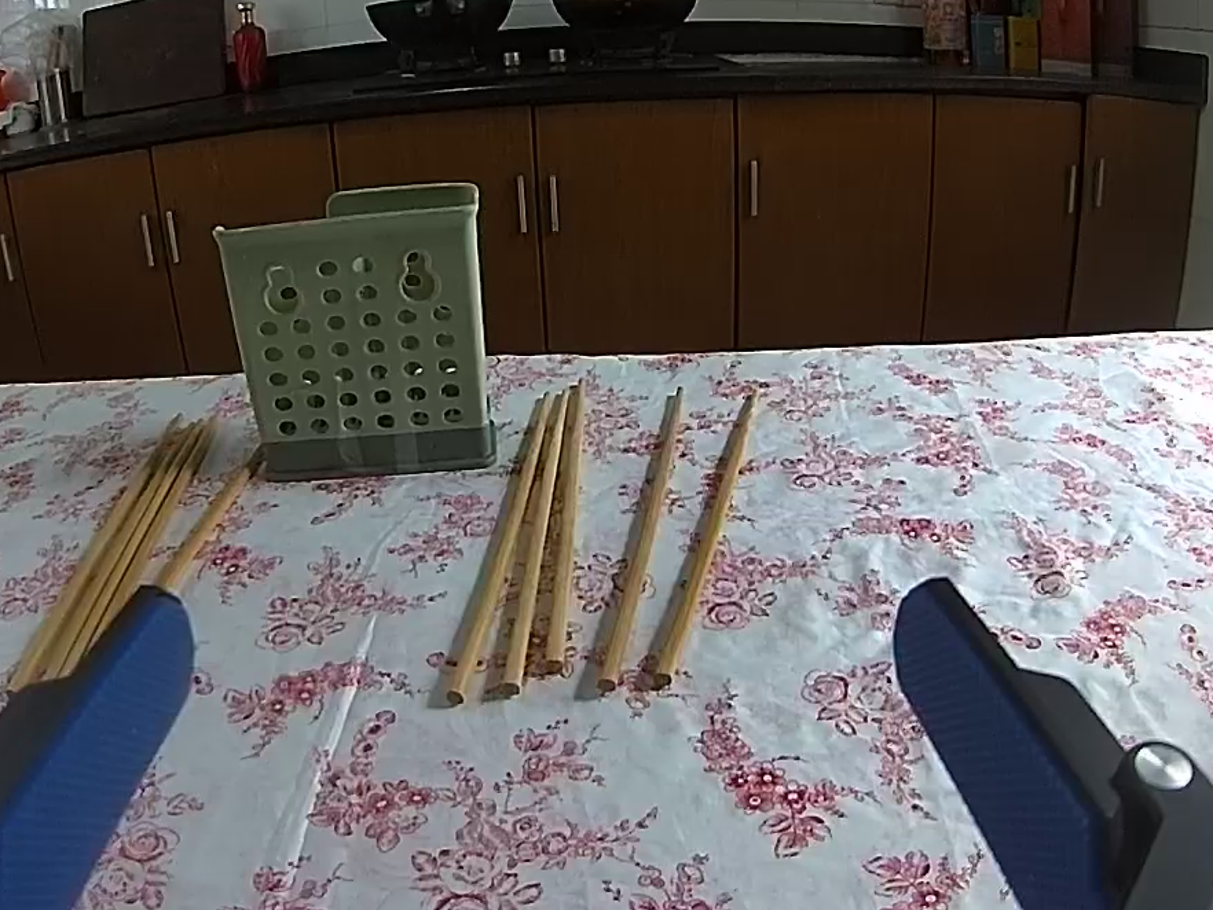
If a pointer landed on the bamboo chopstick at (739, 439) when it was meant for the wooden chopstick at (464, 656), which direction would correct it, left or right?
Answer:
left
Would a gripper moving from the wooden chopstick at (464, 656) to the bamboo chopstick at (739, 439) need to go rightward in the frame?
Answer:
yes
Suppose someone stood far beyond both objects, looking straight back toward the camera. Which would be nearer to them, the bamboo chopstick at (739, 439) or the wooden chopstick at (464, 656)?
Answer:
the bamboo chopstick
If the green perforated utensil holder at (356, 309) were pushed sideways toward the image's nearest edge, would it go right or left?
Answer:
left
